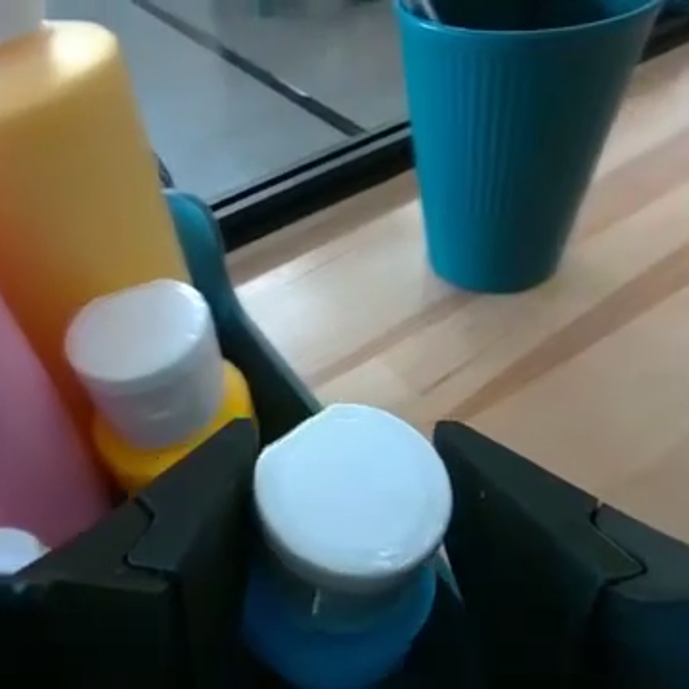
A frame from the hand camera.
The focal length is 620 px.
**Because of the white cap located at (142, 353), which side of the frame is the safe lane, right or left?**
right

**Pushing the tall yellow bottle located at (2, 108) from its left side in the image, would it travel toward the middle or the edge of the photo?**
the middle

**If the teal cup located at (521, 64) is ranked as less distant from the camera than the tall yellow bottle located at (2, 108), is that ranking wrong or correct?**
wrong

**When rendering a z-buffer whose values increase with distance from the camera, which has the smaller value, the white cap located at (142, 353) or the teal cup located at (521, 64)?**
the white cap

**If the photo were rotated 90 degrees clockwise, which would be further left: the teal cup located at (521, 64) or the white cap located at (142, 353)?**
the white cap

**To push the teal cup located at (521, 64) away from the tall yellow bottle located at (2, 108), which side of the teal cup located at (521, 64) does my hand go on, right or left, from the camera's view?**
left

